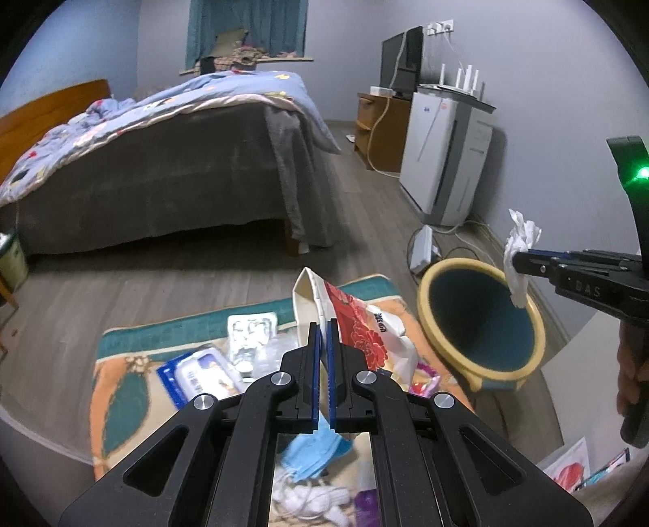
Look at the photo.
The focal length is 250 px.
Looking at this photo, what's the depth of the point at (295,261) in cm?
Answer: 80.7 cm
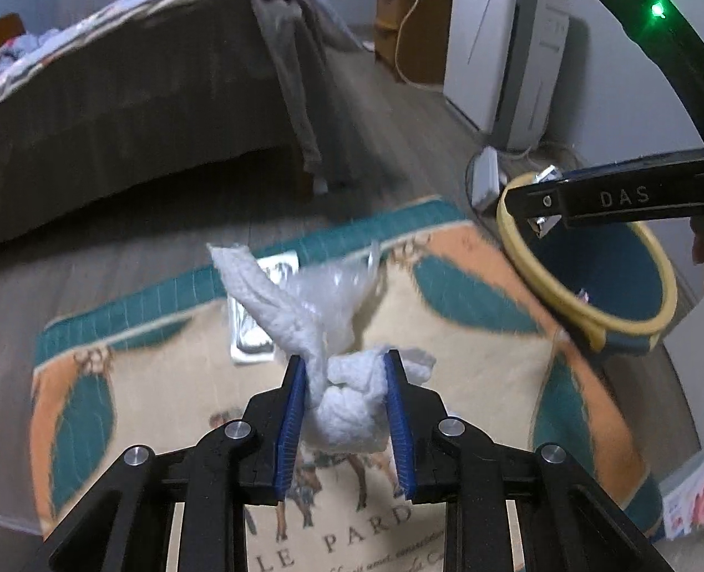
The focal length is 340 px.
Looking at this photo, what's the depth of the point at (181,328) in cm?
Answer: 27.7 cm
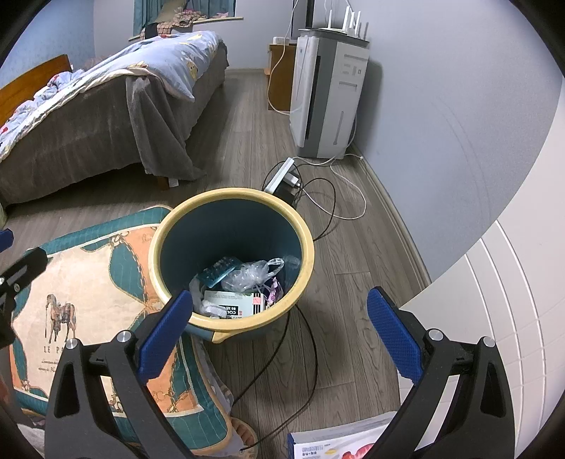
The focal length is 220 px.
Looking at this photo, what's the depth of the point at (362,374) in cm?
Answer: 41.9 cm
